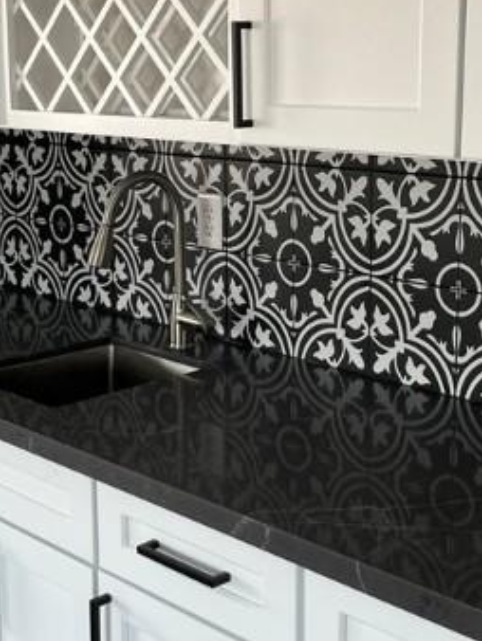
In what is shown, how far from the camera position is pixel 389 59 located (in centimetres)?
163

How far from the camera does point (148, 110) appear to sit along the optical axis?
6.94ft

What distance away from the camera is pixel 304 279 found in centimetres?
222

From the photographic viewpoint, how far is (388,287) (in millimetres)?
2070

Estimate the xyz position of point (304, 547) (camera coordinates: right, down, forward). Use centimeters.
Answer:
(8, 29, 146)

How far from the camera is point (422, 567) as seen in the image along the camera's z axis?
1371mm

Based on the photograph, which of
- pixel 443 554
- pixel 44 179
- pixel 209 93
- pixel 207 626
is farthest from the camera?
pixel 44 179

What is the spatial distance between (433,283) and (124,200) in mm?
877

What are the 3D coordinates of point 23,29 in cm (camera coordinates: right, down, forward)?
(-46, -62, 238)

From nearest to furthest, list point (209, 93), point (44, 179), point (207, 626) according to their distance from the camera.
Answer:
point (207, 626) < point (209, 93) < point (44, 179)

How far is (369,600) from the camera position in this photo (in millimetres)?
1417

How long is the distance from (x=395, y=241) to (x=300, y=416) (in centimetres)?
37

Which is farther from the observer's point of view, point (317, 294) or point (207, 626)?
point (317, 294)

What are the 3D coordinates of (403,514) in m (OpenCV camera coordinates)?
(0.22, 0.26, 1.53)

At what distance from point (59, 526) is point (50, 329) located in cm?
76

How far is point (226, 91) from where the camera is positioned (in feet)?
6.42

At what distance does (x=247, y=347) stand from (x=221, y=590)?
795 millimetres

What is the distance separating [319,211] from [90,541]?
0.76 m

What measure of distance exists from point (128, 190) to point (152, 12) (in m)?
0.48

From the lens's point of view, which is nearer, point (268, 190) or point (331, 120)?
point (331, 120)

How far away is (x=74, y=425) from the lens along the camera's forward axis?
6.21 feet

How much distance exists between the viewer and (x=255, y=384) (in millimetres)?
2127
